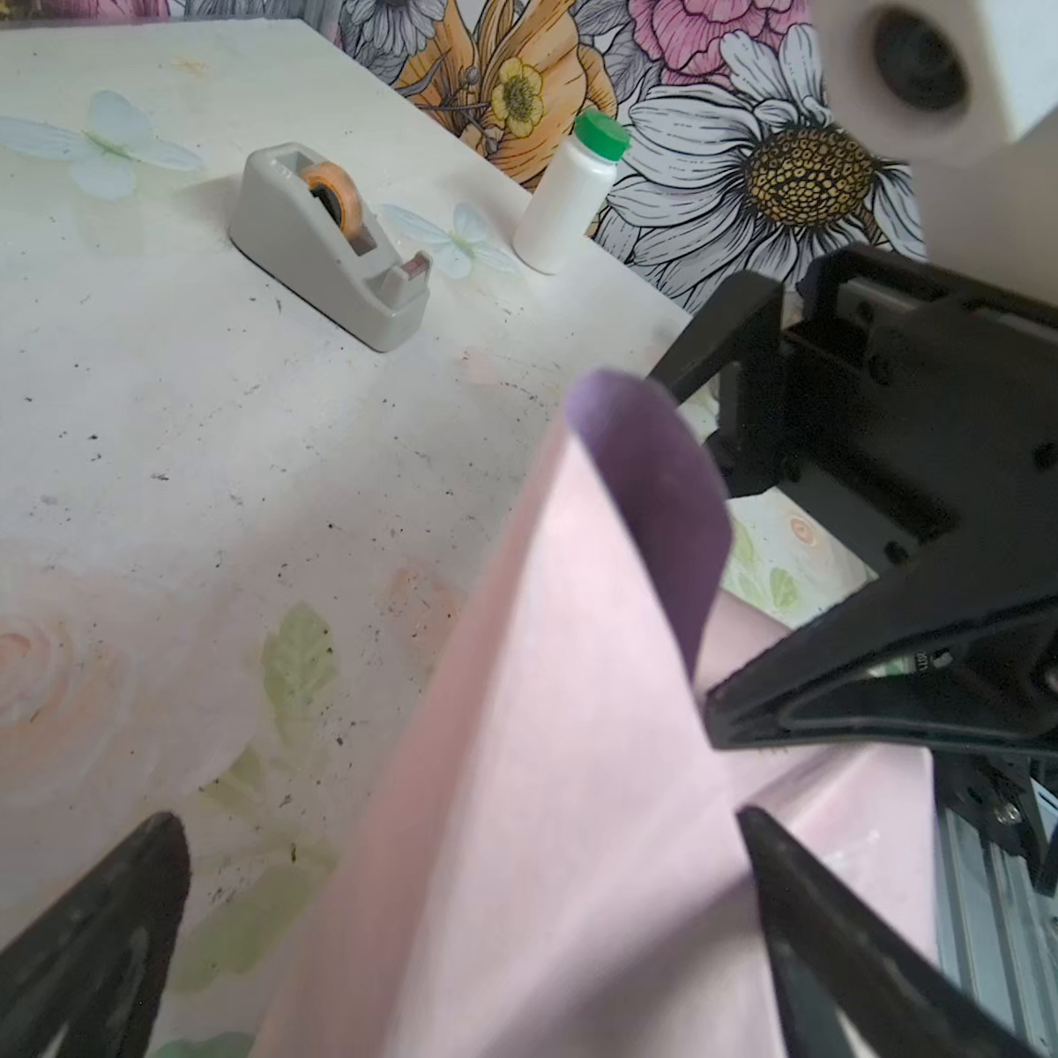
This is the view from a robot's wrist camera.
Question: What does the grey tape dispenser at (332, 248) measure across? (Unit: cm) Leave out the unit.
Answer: 6.2

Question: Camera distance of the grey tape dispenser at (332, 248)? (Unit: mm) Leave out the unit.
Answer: 329

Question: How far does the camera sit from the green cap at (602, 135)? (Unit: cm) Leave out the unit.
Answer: 42.9

